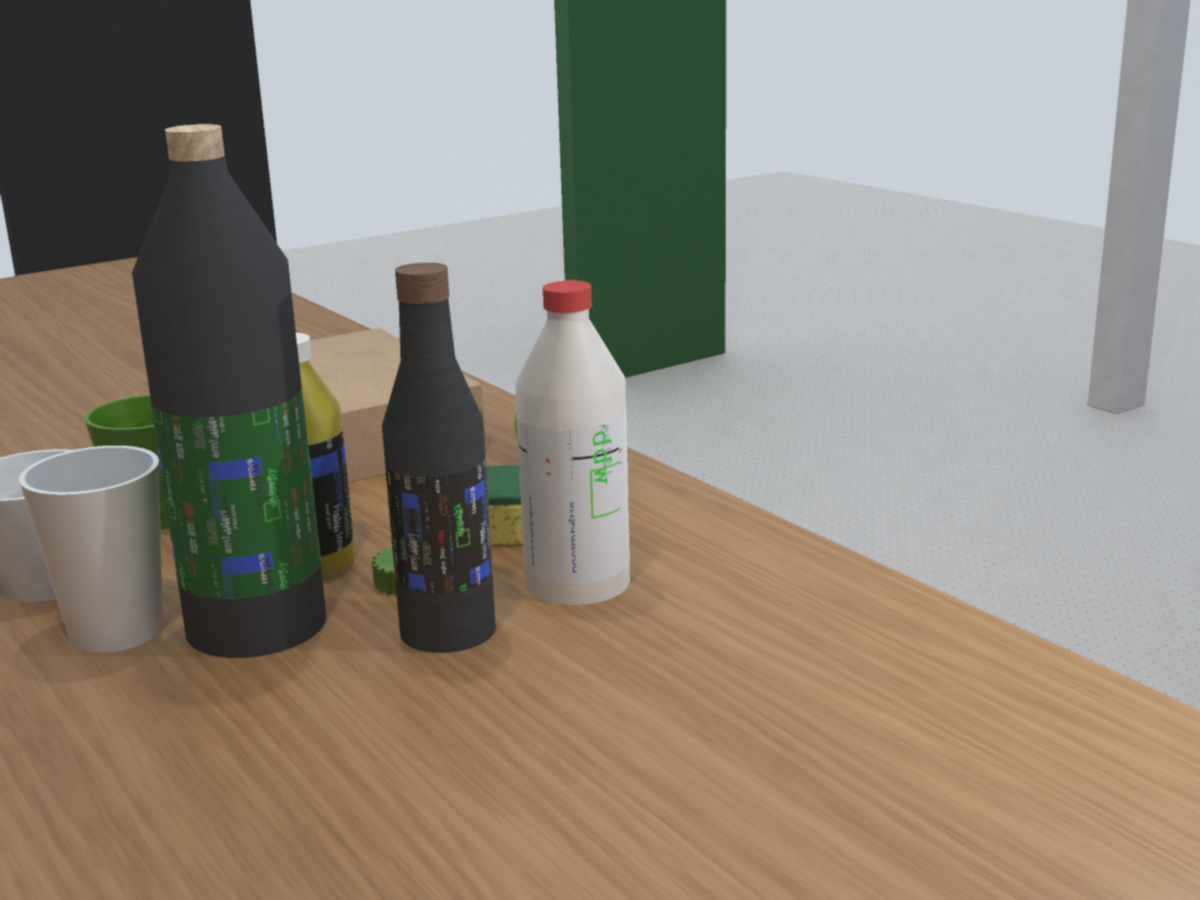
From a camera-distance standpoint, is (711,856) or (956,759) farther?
(956,759)

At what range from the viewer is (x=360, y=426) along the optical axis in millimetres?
1114

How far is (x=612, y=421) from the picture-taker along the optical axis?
880 millimetres

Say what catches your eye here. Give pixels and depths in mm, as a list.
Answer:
- bottle (436, 477): 817 mm

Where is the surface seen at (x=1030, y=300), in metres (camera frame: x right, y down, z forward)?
(1.435, -0.498, 4.708)

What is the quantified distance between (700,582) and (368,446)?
0.324 meters

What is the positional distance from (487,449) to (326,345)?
7.97 inches

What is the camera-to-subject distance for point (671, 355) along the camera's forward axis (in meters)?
4.112

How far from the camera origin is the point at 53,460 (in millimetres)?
878

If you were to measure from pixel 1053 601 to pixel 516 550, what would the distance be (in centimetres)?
192.1

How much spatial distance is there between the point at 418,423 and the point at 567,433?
0.104 meters

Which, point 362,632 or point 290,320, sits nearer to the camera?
point 290,320

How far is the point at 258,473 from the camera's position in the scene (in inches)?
32.38

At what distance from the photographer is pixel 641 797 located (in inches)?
27.97

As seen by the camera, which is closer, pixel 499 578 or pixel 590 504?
pixel 590 504

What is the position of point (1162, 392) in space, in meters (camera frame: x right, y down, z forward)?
(1.509, -0.154, 3.787)

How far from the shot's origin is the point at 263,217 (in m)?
2.823

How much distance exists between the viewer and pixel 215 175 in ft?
2.587
